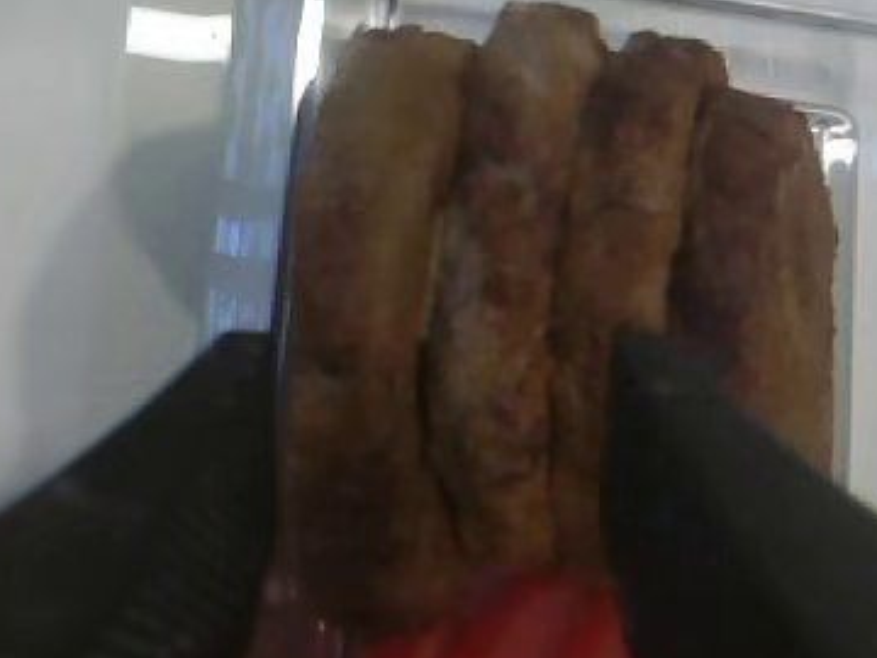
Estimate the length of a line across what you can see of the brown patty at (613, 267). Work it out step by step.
Real span ≈ 7.2 cm
Endpoints: (554, 509), (669, 38)
Span in pixels = √((669 - 554)² + (509 - 38)²) = 485 px
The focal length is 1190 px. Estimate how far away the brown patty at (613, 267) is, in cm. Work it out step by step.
Distance = focal length · real span / span in pixels = 1190 · 7.2 / 485 = 17.7 cm
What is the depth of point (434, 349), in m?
0.15
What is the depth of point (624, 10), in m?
0.25
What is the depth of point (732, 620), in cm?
7.9
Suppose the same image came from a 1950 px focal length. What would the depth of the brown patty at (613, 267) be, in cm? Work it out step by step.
Distance = focal length · real span / span in pixels = 1950 · 7.2 / 485 = 28.9 cm
